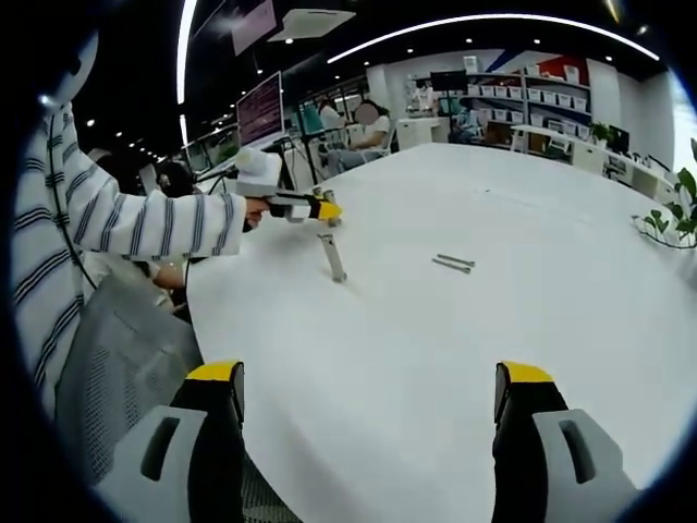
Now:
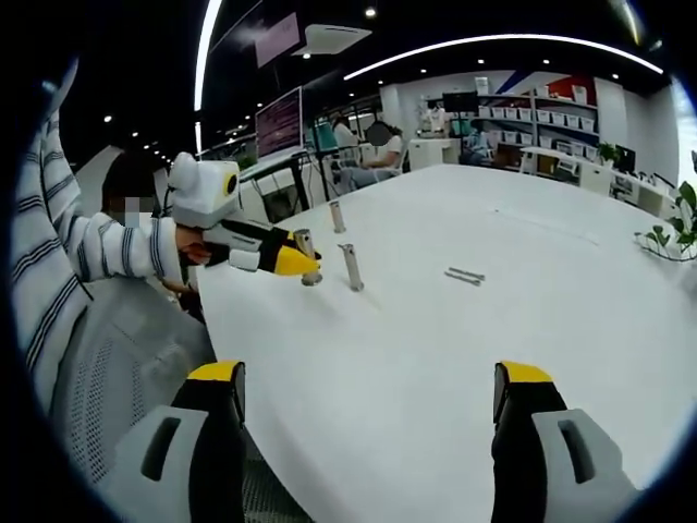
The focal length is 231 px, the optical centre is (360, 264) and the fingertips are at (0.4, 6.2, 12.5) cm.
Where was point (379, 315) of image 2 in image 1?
[365, 307]
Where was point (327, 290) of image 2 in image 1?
[311, 281]
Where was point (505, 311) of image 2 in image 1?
[498, 300]
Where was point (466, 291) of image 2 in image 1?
[456, 279]
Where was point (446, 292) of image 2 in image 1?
[435, 281]
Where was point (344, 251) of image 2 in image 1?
[323, 241]
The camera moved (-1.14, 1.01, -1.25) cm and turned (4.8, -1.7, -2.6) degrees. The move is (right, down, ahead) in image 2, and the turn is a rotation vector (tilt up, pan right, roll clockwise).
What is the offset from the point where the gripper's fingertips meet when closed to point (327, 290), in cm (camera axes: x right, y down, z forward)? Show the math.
In image 1: (311, 281)
Lens distortion: small
With the camera's turn undone = (311, 281) rotated by (-4.8, 1.7, 2.6) degrees = (317, 298)
Parallax in x = 317 - 327 = -10 px
Pixels from centre = 317 - 360 = -43 px
Depth = (focal length * move right - pixels from centre * move ahead) / parallax = (231 * (-1.14) - (-43) * (-1.25)) / (-10) = (-263.34 - 53.75) / (-10) = -317.09 / (-10) = 31.7 cm
Right of the camera ~ -4.7 cm
Down from the camera ~ 3.7 cm
Offset = (right, down, depth) - fingertips = (-4.7, 3.7, 31.7) - (0.4, 6.2, 12.5) = (-5.1, -2.5, 19.2) cm
Would closing now pinch that exact spot? no
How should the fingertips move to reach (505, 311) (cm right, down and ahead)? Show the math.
In image 1: (498, 300)
Lens distortion: too large to triangulate
Depth by eye ~ 22.0 cm
Right of the camera ~ 16.4 cm
Down from the camera ~ 5.3 cm
Offset = (right, down, depth) - fingertips = (16.4, 5.3, 22.0) - (0.4, 6.2, 12.5) = (16.0, -0.9, 9.5) cm
Would closing now pinch that exact spot? no
